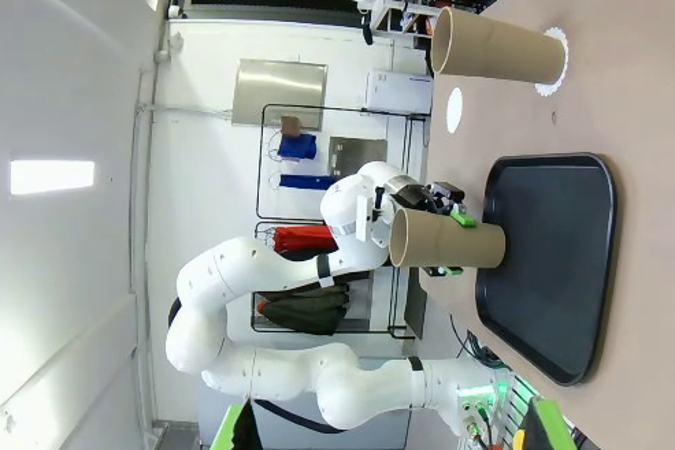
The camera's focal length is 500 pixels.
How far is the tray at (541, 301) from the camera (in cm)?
62.9
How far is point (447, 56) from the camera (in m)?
0.544
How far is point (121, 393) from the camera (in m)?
3.679
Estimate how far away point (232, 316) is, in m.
4.272
